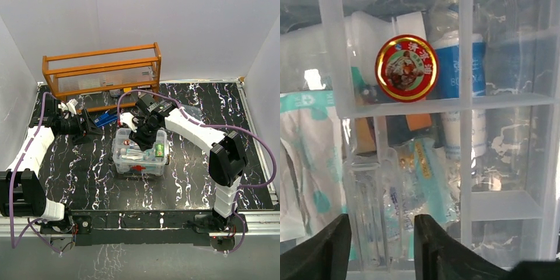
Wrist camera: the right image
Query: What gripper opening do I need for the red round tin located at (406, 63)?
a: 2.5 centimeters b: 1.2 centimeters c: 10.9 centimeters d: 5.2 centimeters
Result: a
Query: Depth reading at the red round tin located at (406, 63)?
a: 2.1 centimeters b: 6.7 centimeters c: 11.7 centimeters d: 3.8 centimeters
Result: c
